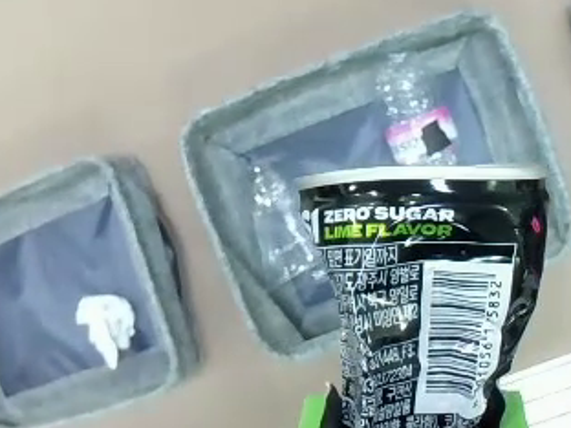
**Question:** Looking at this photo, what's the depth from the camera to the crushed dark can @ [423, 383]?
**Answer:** 0.121 m

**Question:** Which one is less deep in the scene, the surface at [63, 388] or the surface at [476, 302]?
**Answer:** the surface at [476, 302]

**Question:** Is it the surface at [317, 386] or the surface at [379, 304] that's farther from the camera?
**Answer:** the surface at [317, 386]

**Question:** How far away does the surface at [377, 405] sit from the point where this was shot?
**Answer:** 0.123 m

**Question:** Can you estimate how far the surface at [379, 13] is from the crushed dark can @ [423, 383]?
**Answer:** 0.530 m

